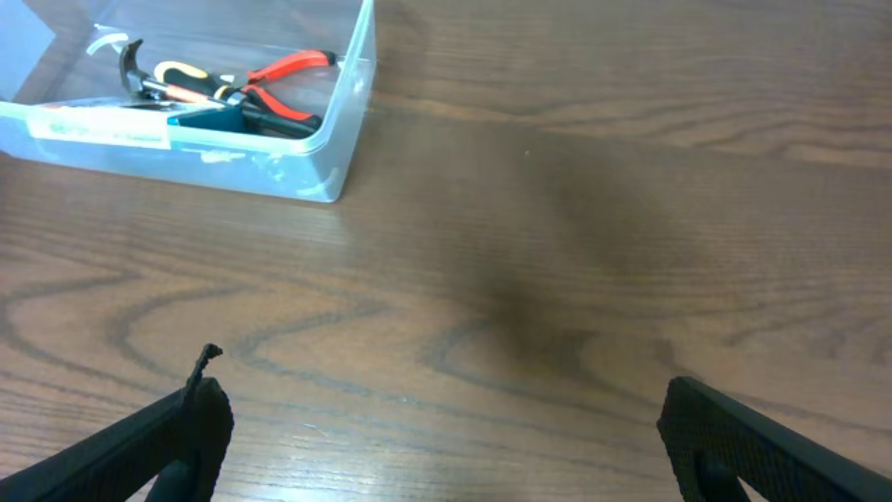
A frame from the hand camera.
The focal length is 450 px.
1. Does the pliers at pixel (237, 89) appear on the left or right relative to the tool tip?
I'm going with left.
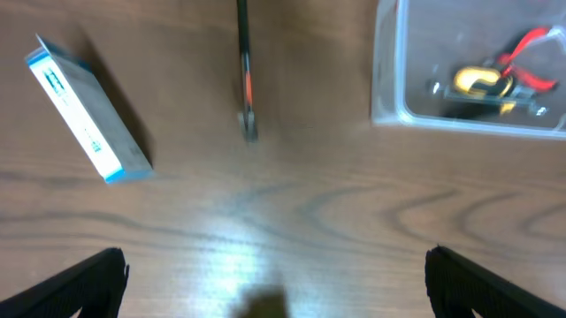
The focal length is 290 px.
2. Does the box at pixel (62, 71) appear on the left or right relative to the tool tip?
I'm going with left.
